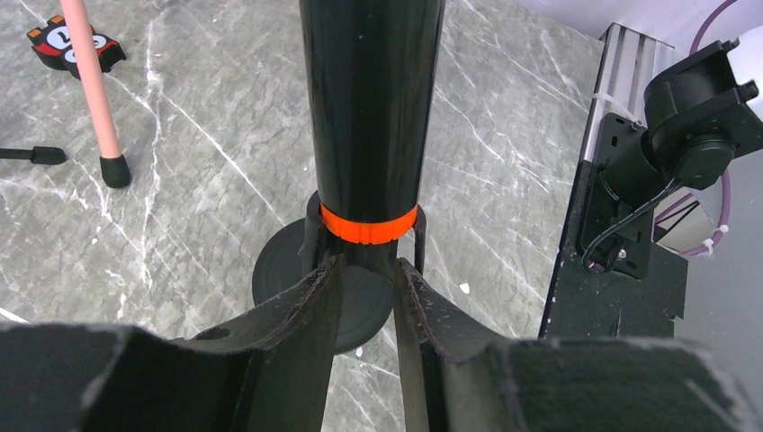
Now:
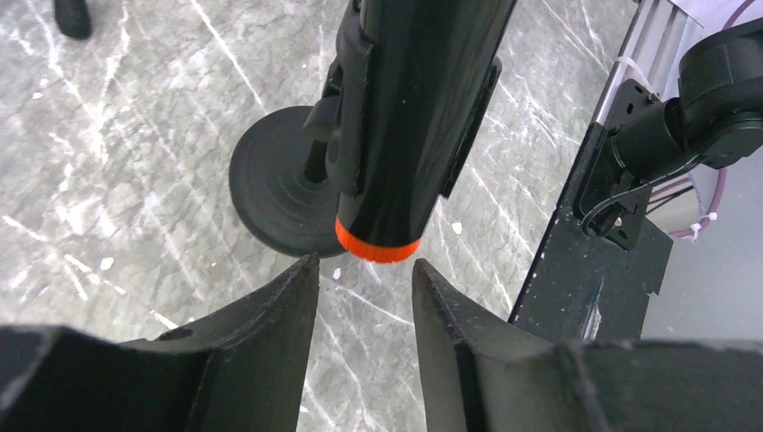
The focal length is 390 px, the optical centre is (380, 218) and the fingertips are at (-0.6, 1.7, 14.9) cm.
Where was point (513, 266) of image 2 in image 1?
[526, 315]
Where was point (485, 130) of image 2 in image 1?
[477, 191]
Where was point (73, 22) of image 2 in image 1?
[115, 178]
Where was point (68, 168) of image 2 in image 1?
[123, 297]
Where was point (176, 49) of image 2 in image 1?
[198, 177]
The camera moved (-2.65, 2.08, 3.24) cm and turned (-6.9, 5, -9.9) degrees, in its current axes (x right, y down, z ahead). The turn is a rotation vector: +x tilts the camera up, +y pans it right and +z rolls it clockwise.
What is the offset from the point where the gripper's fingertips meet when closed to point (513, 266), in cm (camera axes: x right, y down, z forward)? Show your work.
Match in image 1: (526, 315)
Lens distortion: small
With the camera's turn undone = (526, 315) rotated by (6.9, -5, 9.9) degrees = (472, 284)
Parallax in x = 472 − 513 = -41 px
Pixels from centre = 472 − 380 = 92 px
Depth = (focal length × move right − pixels from centre × move ahead) / parallax = (390 × (-2.65) − 92 × 3.24) / (-41) = (-1033.5 − 298.08) / (-41) = -1331.58 / (-41) = 32.5 cm
Right of the camera = (x − centre x) × depth / focal length = (513 − 380) × 32.5 / 390 = 11.1 cm
Down from the camera = (y − centre y) × depth / focal length = (266 − 218) × 32.5 / 390 = 4.0 cm
From the fingertips = (right, down, depth) − fingertips = (11.1, 4.0, 32.5) − (-0.6, 1.7, 14.9) = (11.7, 2.3, 17.6) cm
Between the fingers? no
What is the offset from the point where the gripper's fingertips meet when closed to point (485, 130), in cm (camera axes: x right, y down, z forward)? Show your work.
Match in image 1: (477, 191)
Lens distortion: small
With the camera's turn undone = (477, 191) rotated by (6.9, -5, 9.9) degrees = (450, 159)
Parallax in x = 450 − 485 = -35 px
Pixels from centre = 450 − 380 = 70 px
Depth = (focal length × move right − pixels from centre × move ahead) / parallax = (390 × (-2.65) − 70 × 3.24) / (-35) = (-1033.5 − 226.8) / (-35) = -1260.3 / (-35) = 36.0 cm
Right of the camera = (x − centre x) × depth / focal length = (485 − 380) × 36.0 / 390 = 9.7 cm
Down from the camera = (y − centre y) × depth / focal length = (130 − 218) × 36.0 / 390 = -8.1 cm
From the fingertips = (right, down, depth) − fingertips = (9.7, -8.1, 36.0) − (-0.6, 1.7, 14.9) = (10.3, -9.8, 21.1) cm
Between the fingers? no
